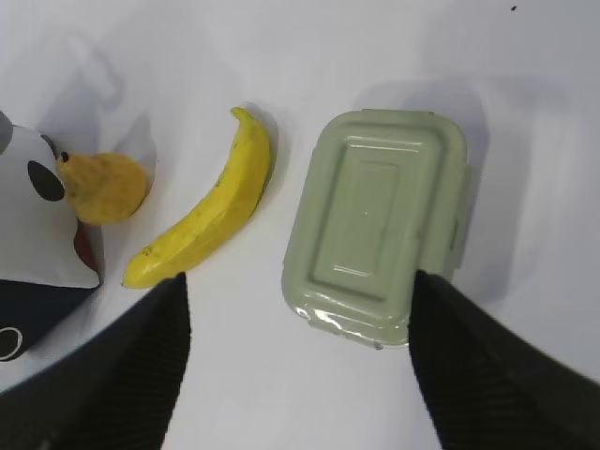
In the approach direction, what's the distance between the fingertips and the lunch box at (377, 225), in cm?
14.8 centimetres
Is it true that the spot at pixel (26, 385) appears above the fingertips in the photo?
no
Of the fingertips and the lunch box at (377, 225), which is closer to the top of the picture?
the lunch box at (377, 225)
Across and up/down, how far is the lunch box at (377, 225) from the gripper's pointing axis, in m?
0.051 metres to the right, 0.052 metres down
